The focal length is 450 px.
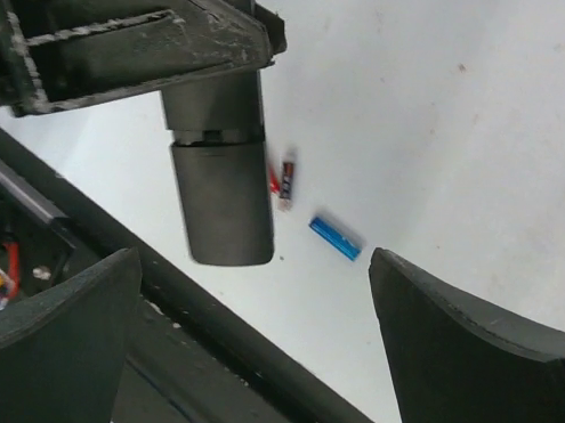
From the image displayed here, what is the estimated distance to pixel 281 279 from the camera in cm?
35.7

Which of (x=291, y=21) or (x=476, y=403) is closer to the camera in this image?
(x=476, y=403)

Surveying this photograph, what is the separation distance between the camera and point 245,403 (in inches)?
14.27

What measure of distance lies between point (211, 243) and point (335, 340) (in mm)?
188

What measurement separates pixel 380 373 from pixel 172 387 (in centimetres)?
18.0

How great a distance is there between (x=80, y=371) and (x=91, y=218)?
14.24 inches

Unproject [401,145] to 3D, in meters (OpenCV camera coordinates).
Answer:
(0.085, -0.048, 0.327)

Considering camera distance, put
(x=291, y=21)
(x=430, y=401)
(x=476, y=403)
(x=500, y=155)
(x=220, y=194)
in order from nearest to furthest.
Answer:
(x=476, y=403) < (x=430, y=401) < (x=220, y=194) < (x=500, y=155) < (x=291, y=21)

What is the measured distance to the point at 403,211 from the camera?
0.326 m

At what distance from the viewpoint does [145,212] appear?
1.313ft

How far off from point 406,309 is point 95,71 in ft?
0.419

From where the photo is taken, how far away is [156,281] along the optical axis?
1.337ft

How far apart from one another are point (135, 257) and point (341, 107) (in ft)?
0.779

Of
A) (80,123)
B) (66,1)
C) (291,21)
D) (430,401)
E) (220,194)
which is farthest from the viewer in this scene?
(80,123)

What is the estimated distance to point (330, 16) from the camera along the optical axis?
1.131 ft

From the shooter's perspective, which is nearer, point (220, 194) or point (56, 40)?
point (56, 40)

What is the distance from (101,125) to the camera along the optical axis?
0.418 meters

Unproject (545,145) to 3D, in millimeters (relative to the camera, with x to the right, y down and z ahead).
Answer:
(170, -43, 297)

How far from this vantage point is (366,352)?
0.335 m

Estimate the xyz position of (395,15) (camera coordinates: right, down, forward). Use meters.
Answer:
(0.082, -0.143, 0.328)

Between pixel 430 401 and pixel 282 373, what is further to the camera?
pixel 282 373

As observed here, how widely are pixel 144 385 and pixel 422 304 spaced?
354 mm

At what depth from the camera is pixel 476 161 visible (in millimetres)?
310
